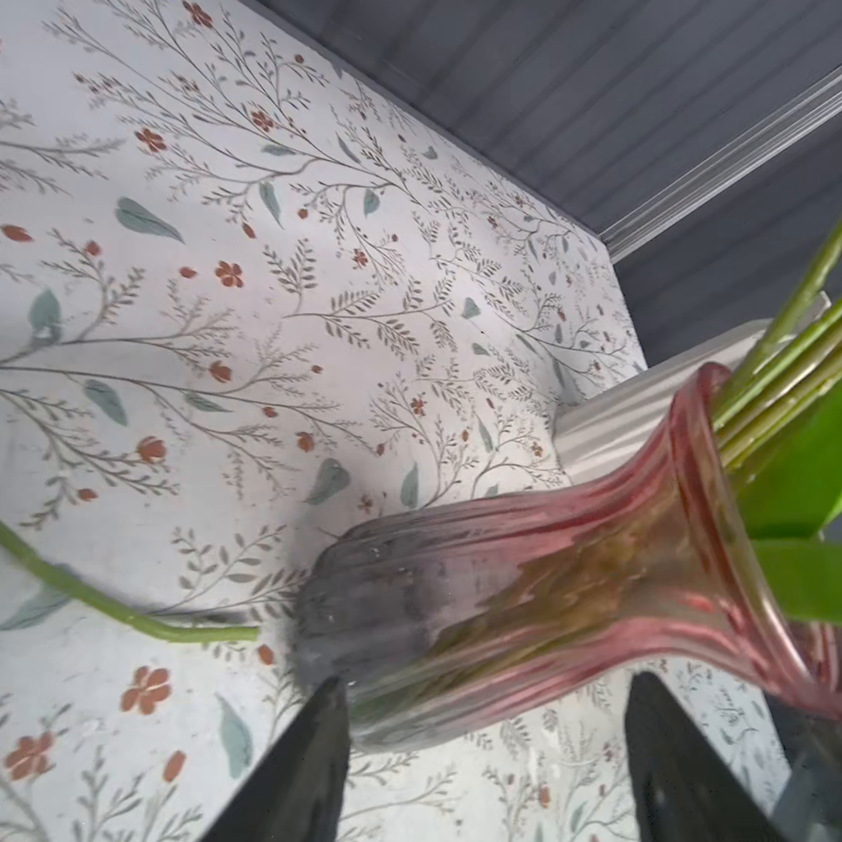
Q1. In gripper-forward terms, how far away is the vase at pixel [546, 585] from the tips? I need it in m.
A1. Still 0.070 meters.

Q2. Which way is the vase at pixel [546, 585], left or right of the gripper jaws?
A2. Pretty sure it's right.

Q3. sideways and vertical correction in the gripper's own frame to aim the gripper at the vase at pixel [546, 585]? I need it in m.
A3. Shift 0.022 meters to the right and 0.041 meters down.

